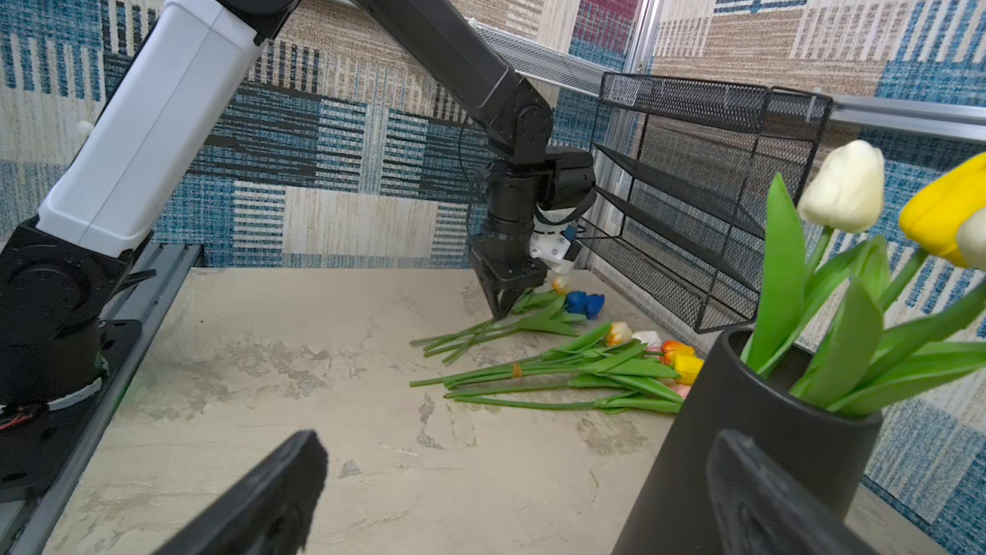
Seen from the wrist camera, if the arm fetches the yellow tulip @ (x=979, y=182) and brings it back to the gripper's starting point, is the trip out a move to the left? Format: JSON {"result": "no"}
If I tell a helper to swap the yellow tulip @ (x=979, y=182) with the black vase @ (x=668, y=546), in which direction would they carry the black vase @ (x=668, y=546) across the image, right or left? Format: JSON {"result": "right"}
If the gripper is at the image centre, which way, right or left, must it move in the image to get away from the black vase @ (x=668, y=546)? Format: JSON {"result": "left"}
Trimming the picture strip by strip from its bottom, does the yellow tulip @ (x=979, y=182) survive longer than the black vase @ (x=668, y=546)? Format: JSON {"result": "yes"}
